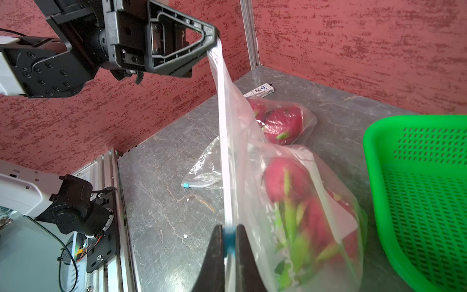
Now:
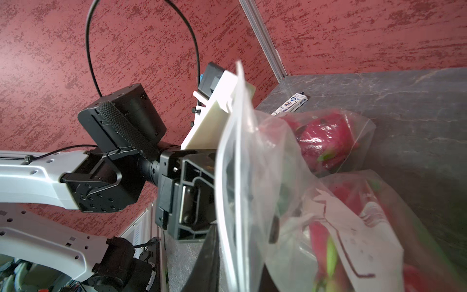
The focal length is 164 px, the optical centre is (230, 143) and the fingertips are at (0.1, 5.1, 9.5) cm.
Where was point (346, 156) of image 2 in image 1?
[295, 138]
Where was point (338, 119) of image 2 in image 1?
[297, 111]
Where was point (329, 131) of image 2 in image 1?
[289, 118]
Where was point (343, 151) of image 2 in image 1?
[294, 135]
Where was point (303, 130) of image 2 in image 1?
[271, 113]
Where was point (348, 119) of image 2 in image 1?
[303, 112]
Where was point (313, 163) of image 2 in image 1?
[273, 138]
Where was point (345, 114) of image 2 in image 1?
[302, 109]
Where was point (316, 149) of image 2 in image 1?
[277, 129]
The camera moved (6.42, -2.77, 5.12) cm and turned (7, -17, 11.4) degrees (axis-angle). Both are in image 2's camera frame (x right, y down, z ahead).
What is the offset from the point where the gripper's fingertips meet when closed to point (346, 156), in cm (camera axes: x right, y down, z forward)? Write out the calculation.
In image 1: (295, 138)
Lens distortion: small, but non-square pixels can throw off triangulation
Estimated depth ≈ 27.5 cm
Right of the camera = (x − centre x) × depth / focal length = (346 − 230) × 27.5 / 164 = 19.5 cm
Down from the camera = (y − centre y) × depth / focal length = (156 − 143) × 27.5 / 164 = 2.2 cm
Offset = (right, down, depth) − fingertips = (19.5, 2.2, 27.5) − (0.1, 5.1, 9.5) = (19.4, -2.9, 18.0) cm
Would closing now pinch that exact spot? no
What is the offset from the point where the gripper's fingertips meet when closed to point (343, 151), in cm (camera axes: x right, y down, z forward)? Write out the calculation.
In image 1: (294, 135)
Lens distortion: small, but non-square pixels can throw off triangulation
Estimated depth ≈ 27.1 cm
Right of the camera = (x − centre x) × depth / focal length = (343 − 230) × 27.1 / 164 = 18.7 cm
Down from the camera = (y − centre y) × depth / focal length = (151 − 143) × 27.1 / 164 = 1.3 cm
Offset = (right, down, depth) − fingertips = (18.7, 1.3, 27.1) − (0.1, 5.1, 9.5) = (18.6, -3.8, 17.6) cm
Would closing now pinch that exact spot? no
